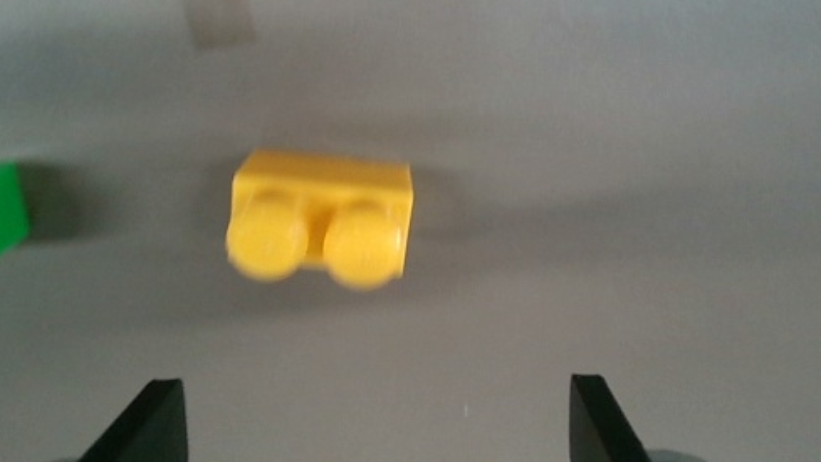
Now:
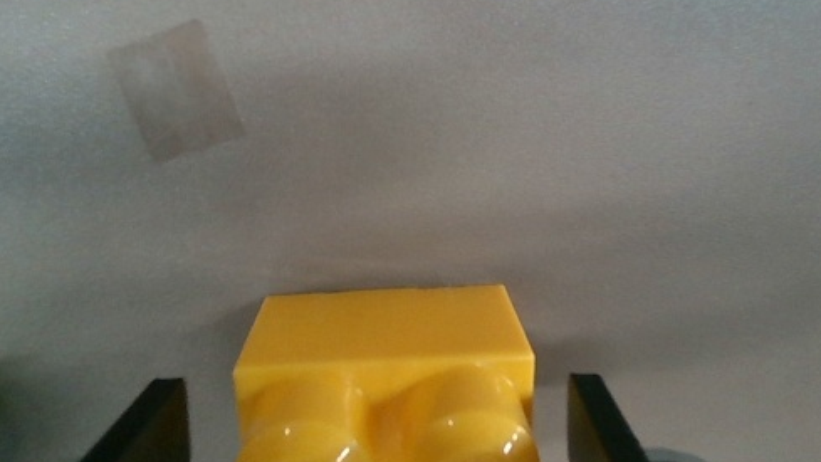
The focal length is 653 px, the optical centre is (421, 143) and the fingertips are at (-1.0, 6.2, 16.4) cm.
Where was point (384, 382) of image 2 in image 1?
[322, 197]
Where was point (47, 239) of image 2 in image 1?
[119, 90]
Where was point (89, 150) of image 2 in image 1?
[155, 36]
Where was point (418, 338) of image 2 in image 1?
[347, 180]
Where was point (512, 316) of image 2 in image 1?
[408, 179]
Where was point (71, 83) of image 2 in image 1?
out of view
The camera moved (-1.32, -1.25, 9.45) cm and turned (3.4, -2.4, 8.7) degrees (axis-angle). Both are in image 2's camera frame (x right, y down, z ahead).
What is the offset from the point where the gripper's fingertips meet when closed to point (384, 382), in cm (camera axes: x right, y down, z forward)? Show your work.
In image 1: (322, 197)
Lens distortion: small
With the camera's turn undone = (322, 197) rotated by (-3.4, 2.4, -8.7) degrees = (361, 248)
Shift in y = 248 − 382 = -134 px
Pixels from centre = 248 − 143 = 105 px
Depth = (focal length × move down − pixels from centre × move ahead) ÷ shift = (653 × (-1.25) − 105 × 9.45) ÷ (-134) = (-816.25 − 992.25) ÷ (-134) = -1808.5 ÷ (-134) = 13.5 cm
Right of the camera = (x − centre x) × depth ÷ focal length = (384 − 421) × 13.5 ÷ 653 = -0.8 cm
Down from the camera = (y − centre y) × depth ÷ focal length = (382 − 143) × 13.5 ÷ 653 = 4.9 cm
Offset = (right, down, depth) − fingertips = (-0.8, 4.9, 13.5) − (-1.0, 6.2, 16.4) = (0.2, -1.3, -2.9) cm
Would closing now pinch that exact spot? maybe
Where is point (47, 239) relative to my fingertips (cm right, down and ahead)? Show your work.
In image 1: (119, 90)
Lens distortion: small
With the camera's turn undone = (119, 90) rotated by (-3.4, 2.4, -8.7) degrees = (150, 173)
Shift in x = 150 − 47 = 103 px
Pixels from centre = 150 − 421 = -271 px
Depth = (focal length × move right − pixels from centre × move ahead) ÷ shift = (653 × (-1.32) − (-271) × 9.45) ÷ 103 = (-861.96 − (-2560.95)) ÷ 103 = 1698.99 ÷ 103 = 16.5 cm
Right of the camera = (x − centre x) × depth ÷ focal length = (47 − 421) × 16.5 ÷ 653 = -9.5 cm
Down from the camera = (y − centre y) × depth ÷ focal length = (239 − 143) × 16.5 ÷ 653 = 2.4 cm
Offset = (right, down, depth) − fingertips = (-9.5, 2.4, 16.5) − (-1.0, 6.2, 16.4) = (-8.5, -3.8, 0.1) cm
Would closing now pinch that exact spot? no
